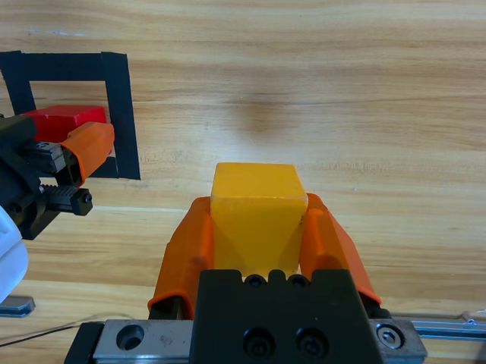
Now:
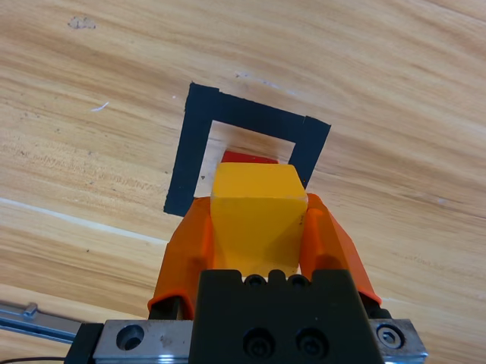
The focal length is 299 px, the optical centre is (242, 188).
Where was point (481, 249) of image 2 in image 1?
[332, 138]
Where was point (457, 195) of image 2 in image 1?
[277, 87]
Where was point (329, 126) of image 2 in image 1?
[125, 55]
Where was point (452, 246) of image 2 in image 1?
[300, 142]
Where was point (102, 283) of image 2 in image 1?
hidden
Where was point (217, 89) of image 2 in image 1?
[19, 51]
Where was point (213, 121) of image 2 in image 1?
[30, 82]
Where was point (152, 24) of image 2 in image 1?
out of view
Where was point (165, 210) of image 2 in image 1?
hidden
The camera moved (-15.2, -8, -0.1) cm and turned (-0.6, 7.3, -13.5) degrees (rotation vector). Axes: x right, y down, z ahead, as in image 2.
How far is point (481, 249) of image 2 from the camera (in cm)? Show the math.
Match in image 1: (332, 138)
Lens distortion: small
With the camera's turn undone = (332, 138) rotated by (0.6, -7.3, 13.5) degrees = (301, 154)
Parallax in x = 301 - 481 = -180 px
Pixels from centre = 301 - 242 = 59 px
Depth = (focal length · move right - pixels from centre · move ahead) / parallax = (299 · (-15.2) - 59 · (-0.1)) / (-180) = (-4544.8 - (-5.9)) / (-180) = -4538.9 / (-180) = 25.2 cm
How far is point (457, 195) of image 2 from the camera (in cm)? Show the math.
Match in image 1: (277, 87)
Lens distortion: small
With the camera's turn undone = (277, 87) rotated by (0.6, -7.3, 13.5) degrees = (262, 91)
Parallax in x = 262 - 457 = -195 px
Pixels from centre = 262 - 242 = 20 px
Depth = (focal length · move right - pixels from centre · move ahead) / parallax = (299 · (-15.2) - 20 · (-0.1)) / (-195) = (-4544.8 - (-2)) / (-195) = -4542.8 / (-195) = 23.3 cm
